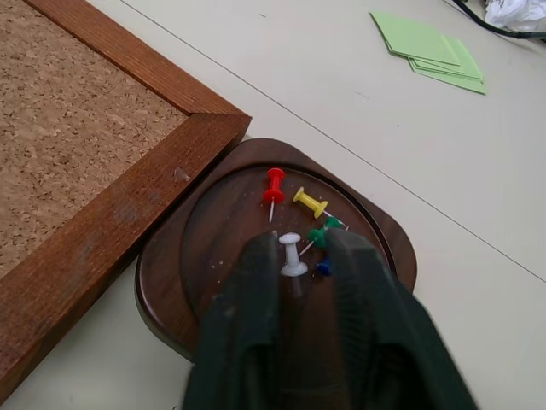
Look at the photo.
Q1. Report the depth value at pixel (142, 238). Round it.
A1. 0.11 m from the camera.

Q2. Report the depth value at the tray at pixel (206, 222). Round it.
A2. 0.12 m from the camera.

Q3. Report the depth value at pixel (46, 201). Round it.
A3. 0.10 m from the camera.

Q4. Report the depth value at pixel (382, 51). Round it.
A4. 0.25 m from the camera.

